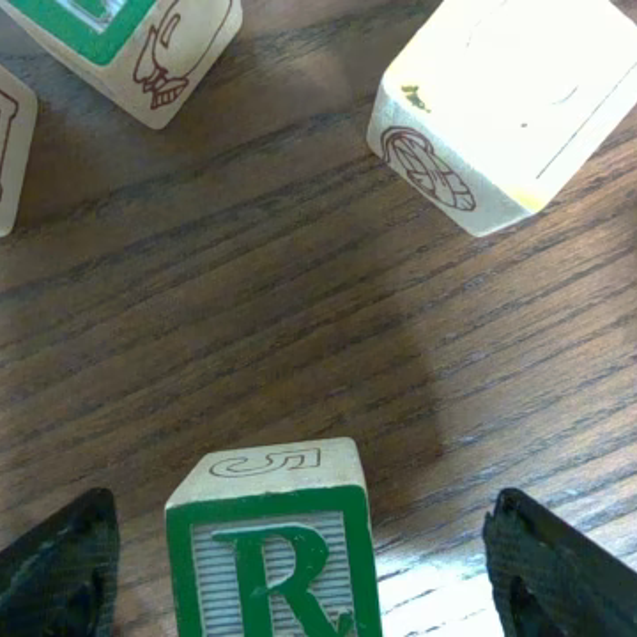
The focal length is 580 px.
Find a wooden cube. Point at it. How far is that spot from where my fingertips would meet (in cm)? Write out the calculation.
Where the fingertips would meet: at (291, 522), depth ≈ 9.5 cm
Wooden cube: at (271, 558), depth ≈ 8.2 cm
Forward = object depth − fingertip depth = 8.2 − 9.5 = -1.3 cm
Right of the fingertips ≈ -0.3 cm
Down from the fingertips ≈ 0.1 cm
Distance = √(forward² + right² + down²) = √((-1.3)² + (-0.3)² + 0.1²) = 1.3 cm
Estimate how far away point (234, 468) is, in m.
0.099
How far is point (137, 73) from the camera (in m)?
0.091
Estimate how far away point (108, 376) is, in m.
0.114
